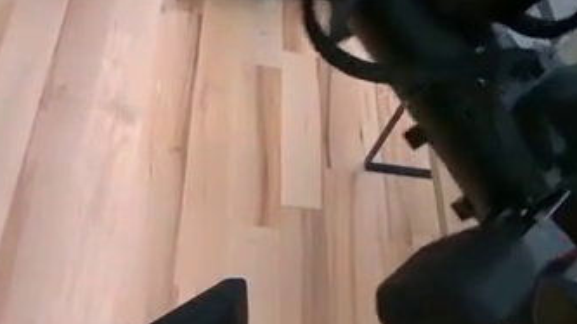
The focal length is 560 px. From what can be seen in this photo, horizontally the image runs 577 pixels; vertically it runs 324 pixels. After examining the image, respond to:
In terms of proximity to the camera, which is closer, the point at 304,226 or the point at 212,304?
the point at 212,304

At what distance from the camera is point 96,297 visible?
0.467m

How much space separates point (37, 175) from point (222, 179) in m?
0.161

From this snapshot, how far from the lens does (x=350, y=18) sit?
0.251 meters

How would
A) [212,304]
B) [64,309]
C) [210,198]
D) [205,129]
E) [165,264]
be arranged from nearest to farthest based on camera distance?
1. [212,304]
2. [64,309]
3. [165,264]
4. [210,198]
5. [205,129]

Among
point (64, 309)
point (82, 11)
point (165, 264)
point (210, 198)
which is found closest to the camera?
point (64, 309)

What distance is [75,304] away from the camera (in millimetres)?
461

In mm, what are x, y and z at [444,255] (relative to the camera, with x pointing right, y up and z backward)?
(59, -35, -205)

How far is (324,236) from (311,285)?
0.054 metres

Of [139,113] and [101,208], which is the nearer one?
[101,208]

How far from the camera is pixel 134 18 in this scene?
64.2cm

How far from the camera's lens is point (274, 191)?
0.561 metres

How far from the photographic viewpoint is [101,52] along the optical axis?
1.983 ft

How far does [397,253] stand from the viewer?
1.816ft

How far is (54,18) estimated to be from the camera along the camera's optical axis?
615mm

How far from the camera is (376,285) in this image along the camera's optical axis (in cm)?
52.9

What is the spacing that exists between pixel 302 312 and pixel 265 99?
240 mm

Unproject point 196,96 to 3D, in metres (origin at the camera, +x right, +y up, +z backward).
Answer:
(-0.094, 0.067, -0.602)

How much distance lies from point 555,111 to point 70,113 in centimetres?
46.4

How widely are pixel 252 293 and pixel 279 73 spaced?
0.264 metres

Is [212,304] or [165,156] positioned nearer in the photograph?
[212,304]

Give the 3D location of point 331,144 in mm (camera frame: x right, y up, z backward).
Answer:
(48, 18, -609)

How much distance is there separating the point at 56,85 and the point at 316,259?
0.301 m
